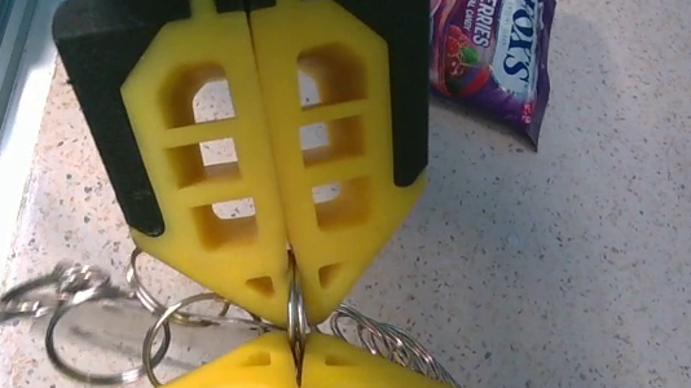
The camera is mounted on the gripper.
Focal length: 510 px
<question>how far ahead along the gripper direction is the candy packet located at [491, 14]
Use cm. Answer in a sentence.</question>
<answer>Moving straight along its axis, the tool tip reaches the level of the candy packet located at [491, 14] after 28.0 centimeters.</answer>
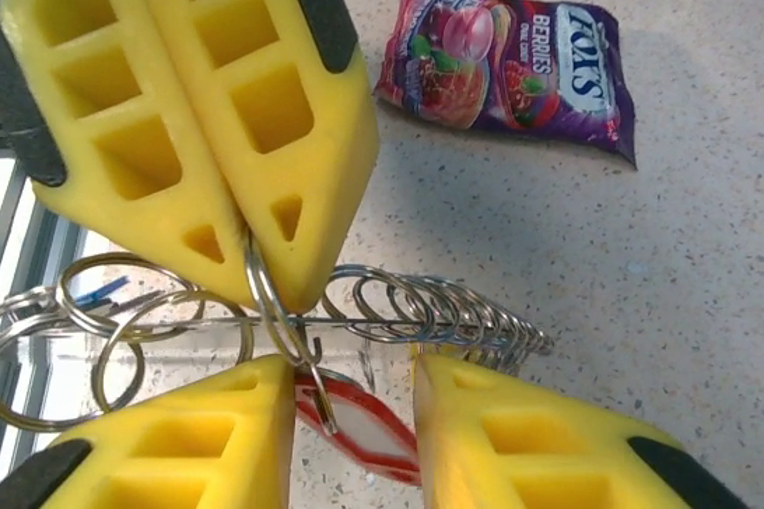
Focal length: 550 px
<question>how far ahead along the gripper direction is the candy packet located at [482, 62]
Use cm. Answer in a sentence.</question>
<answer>Moving straight along its axis, the tool tip reaches the level of the candy packet located at [482, 62] after 27.0 centimeters.</answer>
